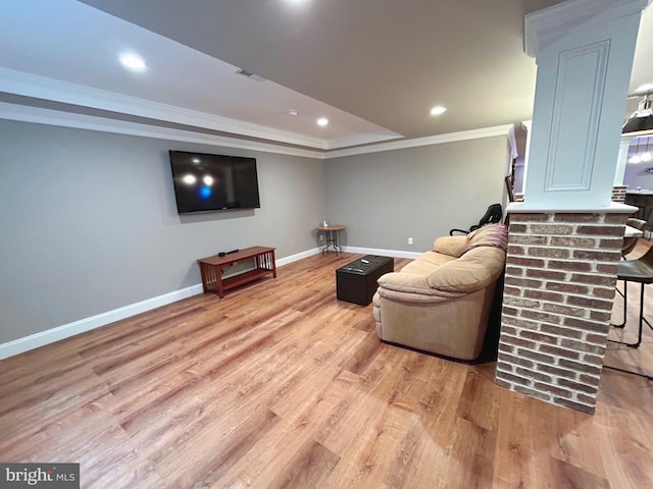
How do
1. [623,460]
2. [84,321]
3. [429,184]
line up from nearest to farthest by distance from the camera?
1. [623,460]
2. [84,321]
3. [429,184]

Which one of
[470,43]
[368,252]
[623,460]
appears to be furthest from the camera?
[368,252]

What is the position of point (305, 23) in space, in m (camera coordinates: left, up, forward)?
(0.11, 1.18, 1.39)

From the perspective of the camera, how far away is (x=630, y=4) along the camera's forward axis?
4.00 feet

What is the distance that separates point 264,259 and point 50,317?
2.54 meters

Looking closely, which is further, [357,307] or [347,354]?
[357,307]

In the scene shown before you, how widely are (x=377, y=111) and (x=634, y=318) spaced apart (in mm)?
3299

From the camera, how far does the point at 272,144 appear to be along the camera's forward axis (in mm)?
4457

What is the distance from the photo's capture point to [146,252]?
3236 millimetres

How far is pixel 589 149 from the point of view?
1.37 m

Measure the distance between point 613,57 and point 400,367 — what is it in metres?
2.18

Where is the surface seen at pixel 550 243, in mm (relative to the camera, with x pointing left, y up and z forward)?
(-1279, 3, 1490)

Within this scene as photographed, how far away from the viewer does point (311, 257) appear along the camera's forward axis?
18.4 ft

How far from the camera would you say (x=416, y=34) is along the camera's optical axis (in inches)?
59.9

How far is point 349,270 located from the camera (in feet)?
10.4

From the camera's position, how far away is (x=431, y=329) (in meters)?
2.08

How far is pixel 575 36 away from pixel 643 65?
1.44 m

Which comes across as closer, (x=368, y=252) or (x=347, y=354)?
(x=347, y=354)

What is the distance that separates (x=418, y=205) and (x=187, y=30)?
169 inches

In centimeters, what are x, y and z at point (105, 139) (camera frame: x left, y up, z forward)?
(241, 115, 285)

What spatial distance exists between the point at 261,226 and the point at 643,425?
449cm

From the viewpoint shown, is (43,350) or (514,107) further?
(514,107)

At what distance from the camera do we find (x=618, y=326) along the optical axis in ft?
7.82
